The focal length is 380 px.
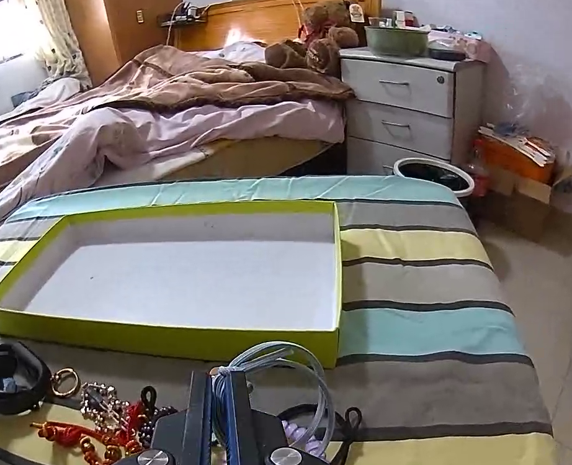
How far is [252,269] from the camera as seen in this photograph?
0.308 metres

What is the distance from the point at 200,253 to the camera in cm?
33.0

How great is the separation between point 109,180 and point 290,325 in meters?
0.724

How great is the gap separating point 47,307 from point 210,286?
0.480ft

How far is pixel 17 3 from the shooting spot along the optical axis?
1947 mm

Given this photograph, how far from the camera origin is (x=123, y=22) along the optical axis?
2.008 m

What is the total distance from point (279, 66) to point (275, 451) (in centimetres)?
143.9

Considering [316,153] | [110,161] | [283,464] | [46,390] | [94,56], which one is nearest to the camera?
[283,464]

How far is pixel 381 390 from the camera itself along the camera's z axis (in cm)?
20.3

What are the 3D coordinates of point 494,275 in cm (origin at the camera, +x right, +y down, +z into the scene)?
(17.9, 2.9, 28.8)

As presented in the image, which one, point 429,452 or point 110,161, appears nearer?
point 429,452

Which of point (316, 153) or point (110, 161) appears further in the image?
point (316, 153)

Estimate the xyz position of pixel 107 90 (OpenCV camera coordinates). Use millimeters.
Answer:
(-979, -852, 1923)

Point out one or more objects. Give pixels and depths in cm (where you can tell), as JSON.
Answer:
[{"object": "clear looped hair band", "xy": [291, 362]}, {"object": "bed", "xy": [124, 132], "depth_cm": 81.8}, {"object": "table", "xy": [434, 306], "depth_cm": 26.0}]

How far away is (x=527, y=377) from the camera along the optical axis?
0.653 feet

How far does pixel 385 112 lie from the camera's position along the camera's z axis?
117.9 centimetres

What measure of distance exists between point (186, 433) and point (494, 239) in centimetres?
138.9

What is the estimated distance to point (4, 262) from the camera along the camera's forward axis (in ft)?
1.156
